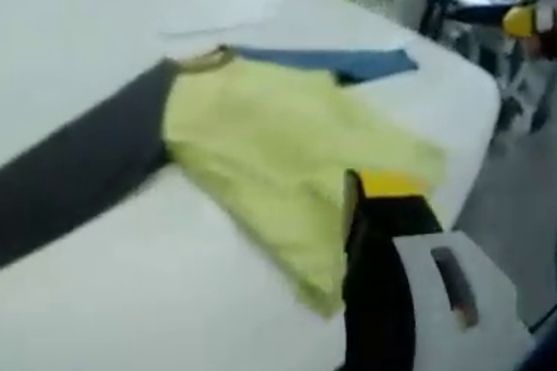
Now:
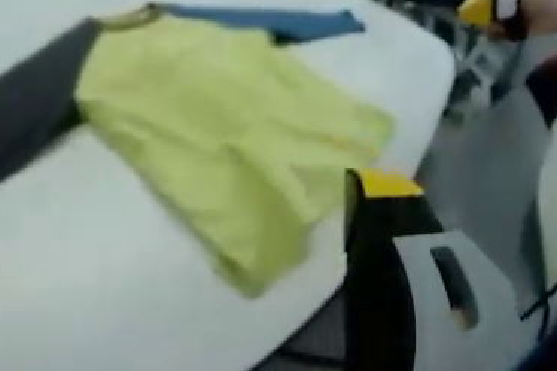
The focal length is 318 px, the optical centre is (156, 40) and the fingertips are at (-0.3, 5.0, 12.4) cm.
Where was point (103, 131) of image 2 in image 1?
[192, 171]
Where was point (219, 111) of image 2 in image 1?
[296, 149]
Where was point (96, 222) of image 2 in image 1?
[188, 254]
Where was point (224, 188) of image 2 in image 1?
[305, 222]
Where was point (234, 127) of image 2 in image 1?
[310, 165]
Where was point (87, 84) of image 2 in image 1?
[171, 124]
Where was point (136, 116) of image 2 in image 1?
[223, 156]
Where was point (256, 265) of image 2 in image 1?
[332, 289]
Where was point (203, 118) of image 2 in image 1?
[281, 157]
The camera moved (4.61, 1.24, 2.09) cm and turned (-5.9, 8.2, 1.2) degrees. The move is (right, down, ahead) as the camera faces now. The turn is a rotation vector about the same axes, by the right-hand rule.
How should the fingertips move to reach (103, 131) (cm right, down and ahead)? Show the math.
Match in image 1: (192, 171)
Lens distortion: too large to triangulate
Estimated depth ≈ 29.7 cm
Right of the camera ≈ -5.1 cm
Down from the camera ≈ 8.9 cm
From the fingertips = (right, down, depth) − fingertips = (-5.1, 8.9, 29.7) − (-0.3, 5.0, 12.4) = (-4.8, 3.9, 17.3) cm
If I closed now, would that point be between the fingertips? no
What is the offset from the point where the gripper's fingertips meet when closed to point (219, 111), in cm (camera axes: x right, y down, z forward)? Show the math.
Match in image 1: (296, 149)
Lens distortion: too large to triangulate
Estimated depth ≈ 33.3 cm
Right of the camera ≈ 6.8 cm
Down from the camera ≈ 7.6 cm
From the fingertips = (right, down, depth) − fingertips = (6.8, 7.6, 33.3) − (-0.3, 5.0, 12.4) = (7.1, 2.6, 20.9) cm
If I closed now, would that point be between the fingertips? no
